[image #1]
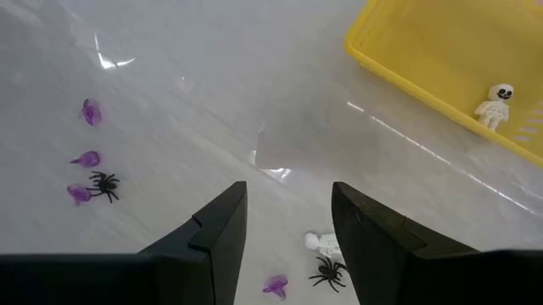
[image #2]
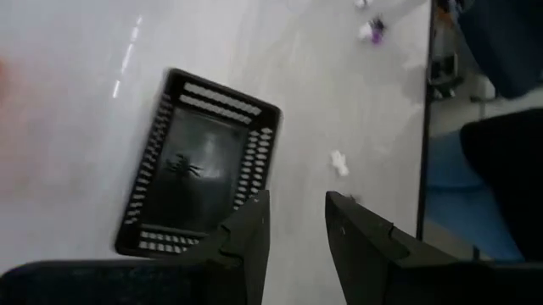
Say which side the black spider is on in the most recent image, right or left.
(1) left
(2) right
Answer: 1
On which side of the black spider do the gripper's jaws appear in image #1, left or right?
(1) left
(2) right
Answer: 2
